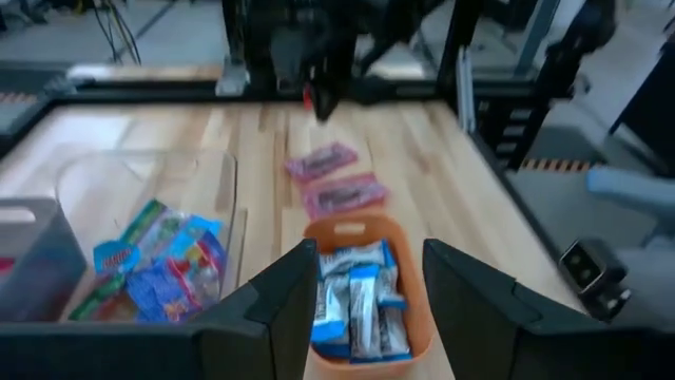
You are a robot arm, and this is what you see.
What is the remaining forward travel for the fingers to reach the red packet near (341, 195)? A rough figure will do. 336 millimetres
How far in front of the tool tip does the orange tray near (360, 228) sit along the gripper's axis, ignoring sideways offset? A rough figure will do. 238 millimetres
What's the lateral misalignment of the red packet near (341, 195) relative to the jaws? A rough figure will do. 10 millimetres left
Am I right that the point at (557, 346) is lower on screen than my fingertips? yes
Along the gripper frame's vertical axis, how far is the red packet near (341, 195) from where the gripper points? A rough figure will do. 105 millimetres down
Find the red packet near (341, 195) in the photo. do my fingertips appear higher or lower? lower
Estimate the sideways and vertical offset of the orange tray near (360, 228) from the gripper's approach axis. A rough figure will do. 10 millimetres right, 107 millimetres down
